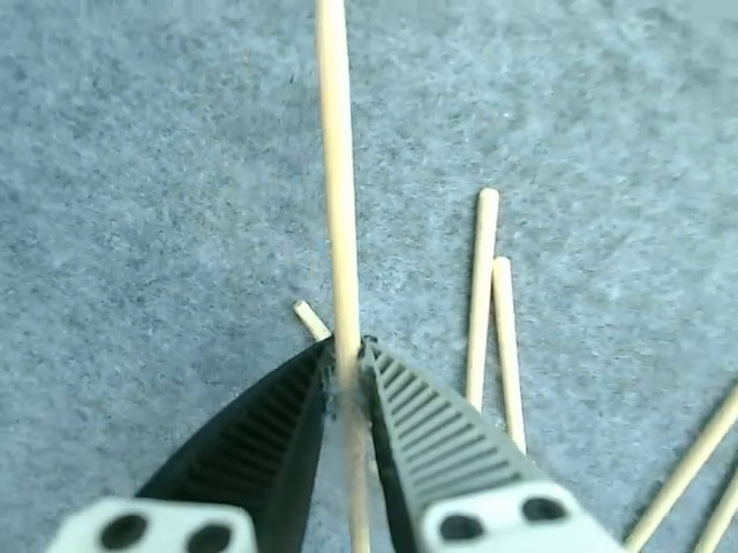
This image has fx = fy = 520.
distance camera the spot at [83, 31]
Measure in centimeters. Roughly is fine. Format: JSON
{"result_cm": 13}
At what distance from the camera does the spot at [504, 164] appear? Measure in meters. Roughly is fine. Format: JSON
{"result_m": 0.15}
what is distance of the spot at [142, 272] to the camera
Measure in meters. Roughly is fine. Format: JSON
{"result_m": 0.17}
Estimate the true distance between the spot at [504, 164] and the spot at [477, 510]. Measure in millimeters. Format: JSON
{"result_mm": 102}
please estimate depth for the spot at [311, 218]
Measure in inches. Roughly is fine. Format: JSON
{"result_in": 6}
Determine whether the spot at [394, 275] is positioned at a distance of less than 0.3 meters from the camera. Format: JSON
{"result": true}
